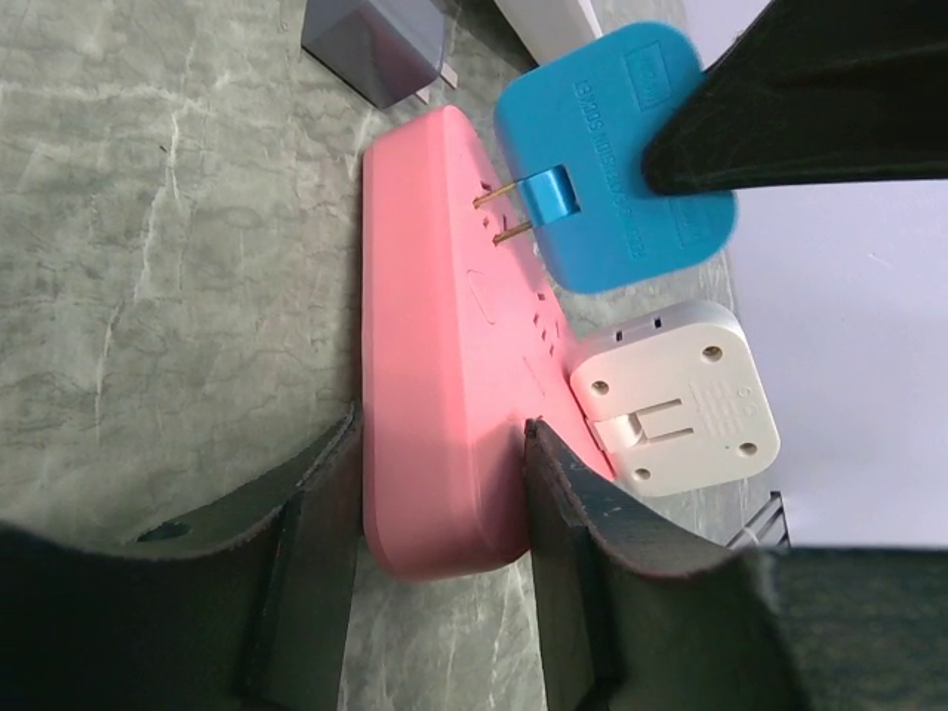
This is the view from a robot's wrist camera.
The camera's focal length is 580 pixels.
Starting at the blue plug @ (615, 148) in the picture, which direction, right or left, leads horizontally to the pink power strip @ (445, 371)?

Left.

What sign is the white adapter @ (674, 393)'s horizontal offset from centre if leftward counts as positive, positive or negative?

Negative.

Which horizontal direction in the image must a gripper holding the white adapter @ (674, 393) go to deliver it to the pink power strip @ (445, 371), right or left?

Left.

Would a gripper moving from the small grey block @ (378, 45) to the blue plug @ (615, 148) need to go leftward in the frame?

No.

